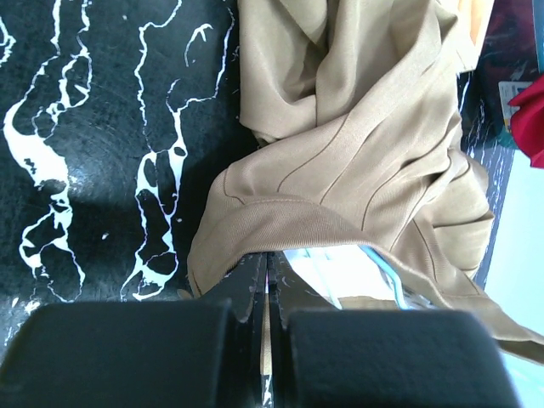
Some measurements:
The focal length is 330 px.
Quick one: how much further out is point (320,59) than point (103,178)? A rough figure will do.
8 centimetres
What's nearer the camera in this picture, point (369,177) or point (151,215)?
point (151,215)
how far apart point (103,178) and point (320,59)
A rough figure will do.
16 centimetres
whats closer to the camera point (283,144) or point (87,297)
point (87,297)
Along the viewing direction, how far away is point (361,220)? A rough figure will do.
26 centimetres
